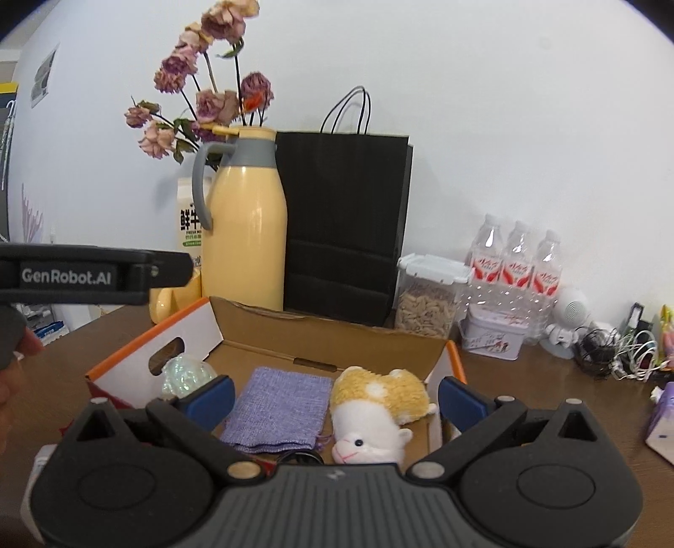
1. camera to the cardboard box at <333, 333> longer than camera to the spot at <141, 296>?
Yes.
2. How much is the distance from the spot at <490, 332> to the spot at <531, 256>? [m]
Roughly 0.182m.
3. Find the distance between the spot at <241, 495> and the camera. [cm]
Roughly 4.7cm.
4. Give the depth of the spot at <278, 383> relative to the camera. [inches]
Roughly 13.9in.
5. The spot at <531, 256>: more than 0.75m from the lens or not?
No.
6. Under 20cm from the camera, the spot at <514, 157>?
No.
